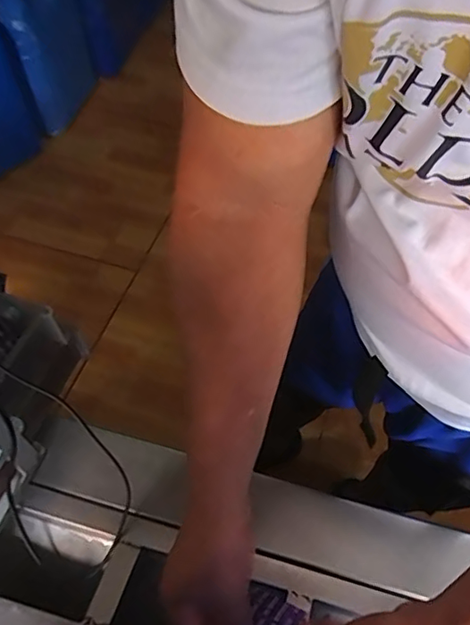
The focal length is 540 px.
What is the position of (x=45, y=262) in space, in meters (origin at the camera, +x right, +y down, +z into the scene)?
(-0.545, -0.140, 1.626)

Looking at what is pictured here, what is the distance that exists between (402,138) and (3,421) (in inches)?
16.27

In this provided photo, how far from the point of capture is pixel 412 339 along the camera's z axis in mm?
370

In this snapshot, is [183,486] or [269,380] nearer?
[269,380]

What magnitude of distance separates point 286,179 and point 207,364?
126 mm

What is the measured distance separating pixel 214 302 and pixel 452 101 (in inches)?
7.05

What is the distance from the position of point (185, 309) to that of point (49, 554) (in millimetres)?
364

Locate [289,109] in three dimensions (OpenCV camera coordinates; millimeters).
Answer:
(28, -101, 272)

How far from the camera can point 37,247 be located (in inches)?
66.04

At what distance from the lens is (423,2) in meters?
0.197

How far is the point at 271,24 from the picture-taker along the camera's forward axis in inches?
9.31

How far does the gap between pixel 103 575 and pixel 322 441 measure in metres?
0.806

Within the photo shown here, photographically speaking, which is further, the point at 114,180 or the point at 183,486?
the point at 114,180

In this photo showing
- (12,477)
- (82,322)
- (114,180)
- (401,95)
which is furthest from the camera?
(114,180)

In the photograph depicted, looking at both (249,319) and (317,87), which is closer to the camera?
(317,87)

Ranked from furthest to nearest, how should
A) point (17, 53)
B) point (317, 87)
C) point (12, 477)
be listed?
point (17, 53) > point (12, 477) > point (317, 87)

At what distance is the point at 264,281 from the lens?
1.157 feet

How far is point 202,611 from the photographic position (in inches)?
15.52

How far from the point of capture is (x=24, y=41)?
170.1 centimetres

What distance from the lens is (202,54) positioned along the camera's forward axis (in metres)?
0.278

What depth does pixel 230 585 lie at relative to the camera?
0.376 m

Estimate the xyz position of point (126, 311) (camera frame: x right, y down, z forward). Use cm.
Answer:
(-28.9, -0.1, 148.2)

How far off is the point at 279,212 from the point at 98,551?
411 mm
